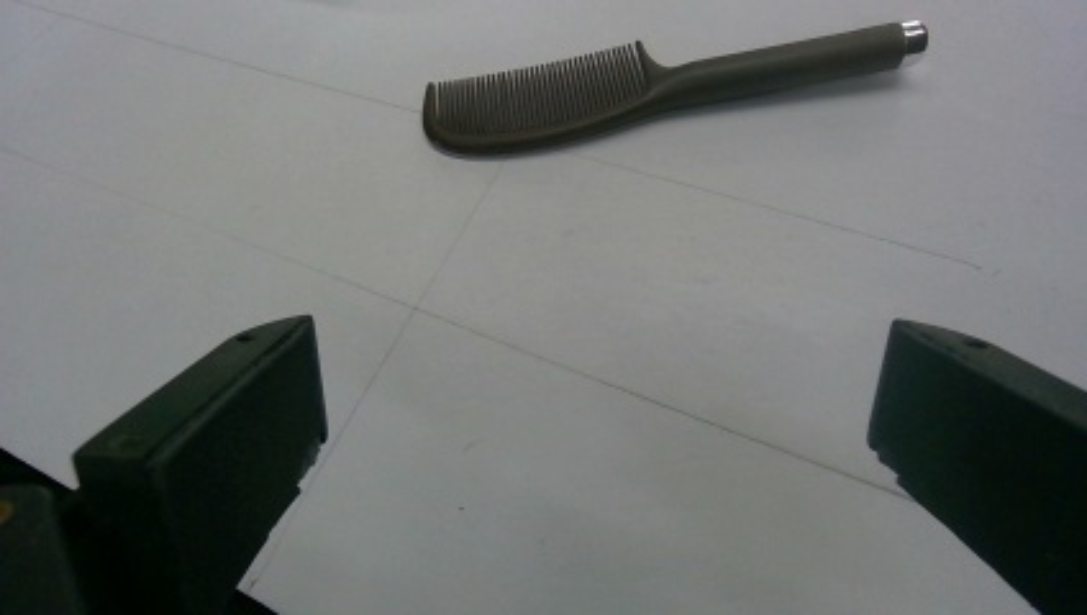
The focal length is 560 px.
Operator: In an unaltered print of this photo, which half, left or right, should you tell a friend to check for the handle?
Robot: Right.
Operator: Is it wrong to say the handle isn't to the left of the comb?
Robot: No.
